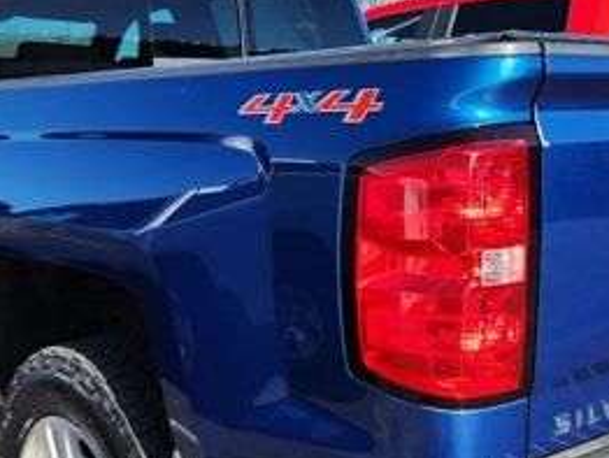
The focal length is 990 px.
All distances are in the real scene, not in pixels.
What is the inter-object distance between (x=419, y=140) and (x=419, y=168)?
0.05m

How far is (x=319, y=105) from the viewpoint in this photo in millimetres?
1803

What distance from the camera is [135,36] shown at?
3.57m

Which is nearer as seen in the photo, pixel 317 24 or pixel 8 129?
pixel 8 129

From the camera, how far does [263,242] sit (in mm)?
1853

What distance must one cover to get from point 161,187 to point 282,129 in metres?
0.36

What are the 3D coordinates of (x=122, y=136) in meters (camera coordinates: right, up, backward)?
(-0.41, 0.21, -2.24)

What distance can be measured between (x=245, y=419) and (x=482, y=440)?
0.48m

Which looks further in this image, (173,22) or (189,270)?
(173,22)

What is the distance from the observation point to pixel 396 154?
1683 mm

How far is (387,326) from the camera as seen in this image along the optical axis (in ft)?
5.62

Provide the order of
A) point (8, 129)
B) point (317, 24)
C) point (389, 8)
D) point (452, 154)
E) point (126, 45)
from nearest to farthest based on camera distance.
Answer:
point (452, 154) → point (8, 129) → point (126, 45) → point (317, 24) → point (389, 8)

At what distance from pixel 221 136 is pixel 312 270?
38 cm

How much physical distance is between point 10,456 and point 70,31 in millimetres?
1462

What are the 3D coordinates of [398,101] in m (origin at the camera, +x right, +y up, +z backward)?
(0.16, 0.22, -1.70)

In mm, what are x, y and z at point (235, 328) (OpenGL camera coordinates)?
(-133, -195, -1927)

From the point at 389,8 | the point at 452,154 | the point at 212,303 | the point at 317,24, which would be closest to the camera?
the point at 452,154

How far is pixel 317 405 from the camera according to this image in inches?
71.2

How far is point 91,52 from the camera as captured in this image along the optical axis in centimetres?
343

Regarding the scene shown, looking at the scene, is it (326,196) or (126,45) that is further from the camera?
(126,45)

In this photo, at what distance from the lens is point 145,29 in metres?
3.60

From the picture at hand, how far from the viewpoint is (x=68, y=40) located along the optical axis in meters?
3.38

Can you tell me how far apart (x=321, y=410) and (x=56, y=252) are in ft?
2.98
